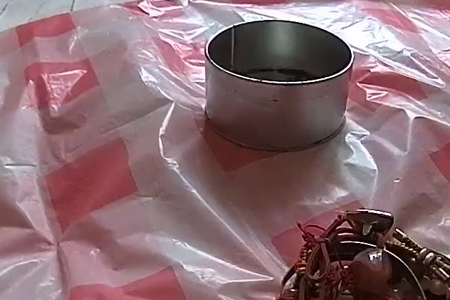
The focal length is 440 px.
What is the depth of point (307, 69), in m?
0.321
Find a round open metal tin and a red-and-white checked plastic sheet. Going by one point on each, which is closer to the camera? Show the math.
Round open metal tin: pixel (278, 94), depth ≈ 24.6 cm
Red-and-white checked plastic sheet: pixel (8, 192), depth ≈ 22.4 cm
Compare the depths: 22.4 < 24.6
Answer: red-and-white checked plastic sheet
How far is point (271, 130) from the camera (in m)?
0.265
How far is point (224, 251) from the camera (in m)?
0.216
